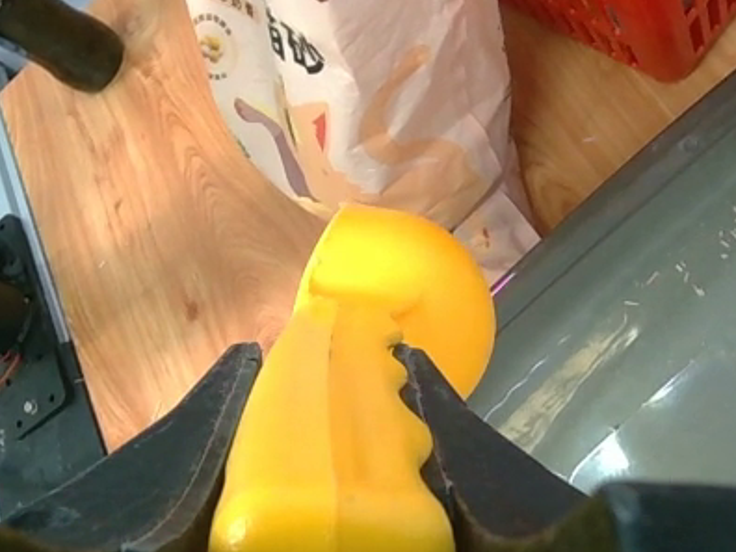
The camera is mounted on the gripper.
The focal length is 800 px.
The depth of the surface at (486, 64) exceeds that of the surface at (302, 406) by 297 mm.
The surface at (712, 370) has a depth from the camera of 417 mm.
The distance from the camera to the surface at (417, 463) is 91 mm.
The distance of the surface at (417, 463) from the surface at (712, 370) is about 369 mm.
Between the surface at (560, 359) and the surface at (179, 305), the one more in the foreground is the surface at (560, 359).
Measured in 3D, the distance from the surface at (486, 64) to the surface at (244, 428) is 333 mm.
A straight line from the surface at (302, 406) to the surface at (560, 359) would be 371 mm long.
In camera coordinates, the surface at (244, 428) has a depth of 98 mm.
